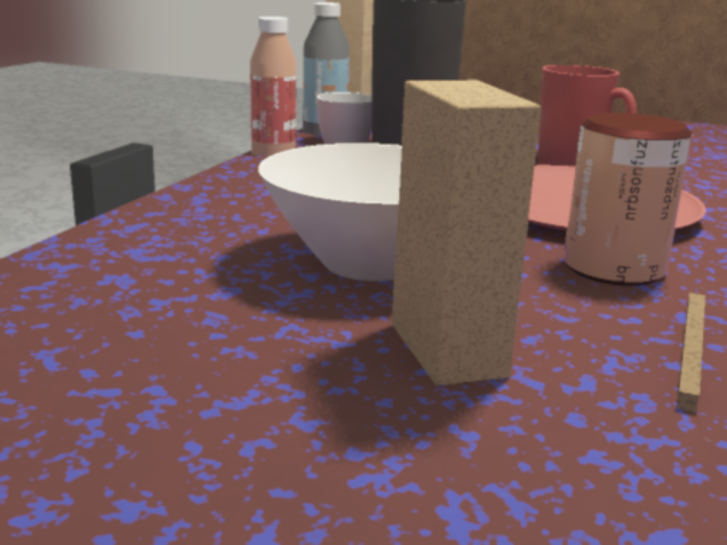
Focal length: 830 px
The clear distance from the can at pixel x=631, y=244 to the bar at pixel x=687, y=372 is 0.036 m.
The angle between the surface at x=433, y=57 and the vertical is 2°.
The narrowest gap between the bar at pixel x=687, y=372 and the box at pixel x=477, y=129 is 0.086 m.
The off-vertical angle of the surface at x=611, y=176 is 0°.
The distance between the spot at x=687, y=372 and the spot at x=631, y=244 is 0.146 m.
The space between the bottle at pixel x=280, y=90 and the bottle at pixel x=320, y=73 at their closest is 0.079 m.
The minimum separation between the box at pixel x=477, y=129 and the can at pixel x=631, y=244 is 0.125 m.
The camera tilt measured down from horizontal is 21°.
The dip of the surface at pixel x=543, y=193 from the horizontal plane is 0°.
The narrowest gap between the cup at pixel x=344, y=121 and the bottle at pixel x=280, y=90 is 0.033 m.
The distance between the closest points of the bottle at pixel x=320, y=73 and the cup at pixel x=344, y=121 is 0.018 m.
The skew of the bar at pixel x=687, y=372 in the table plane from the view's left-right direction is 68°.
